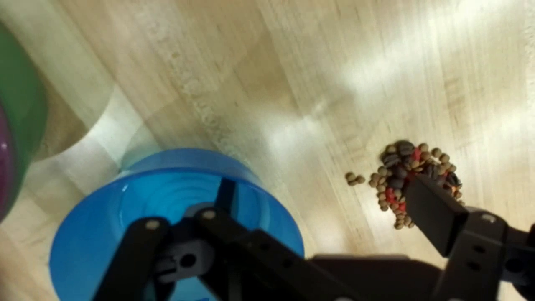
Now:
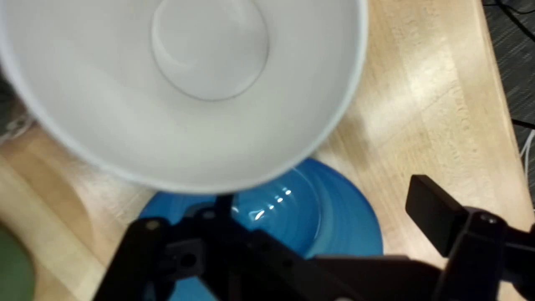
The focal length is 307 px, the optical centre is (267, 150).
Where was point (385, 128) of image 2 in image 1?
out of view
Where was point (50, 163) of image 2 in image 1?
out of view
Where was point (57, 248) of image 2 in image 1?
[70, 66]
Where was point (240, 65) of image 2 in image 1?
out of view
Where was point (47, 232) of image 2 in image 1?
[58, 43]
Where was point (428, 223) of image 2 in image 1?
on the gripper
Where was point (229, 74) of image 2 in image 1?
out of view
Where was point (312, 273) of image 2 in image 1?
on the gripper
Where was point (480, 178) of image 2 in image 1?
out of view
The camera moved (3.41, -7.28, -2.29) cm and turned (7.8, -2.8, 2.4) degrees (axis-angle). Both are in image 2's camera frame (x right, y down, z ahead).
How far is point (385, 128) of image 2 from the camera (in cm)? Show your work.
Match in image 1: out of view, so can't triangulate
Estimated depth: about 17.9 cm
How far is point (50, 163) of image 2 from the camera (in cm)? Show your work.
Match in image 1: out of view, so can't triangulate
Estimated depth: about 16.3 cm
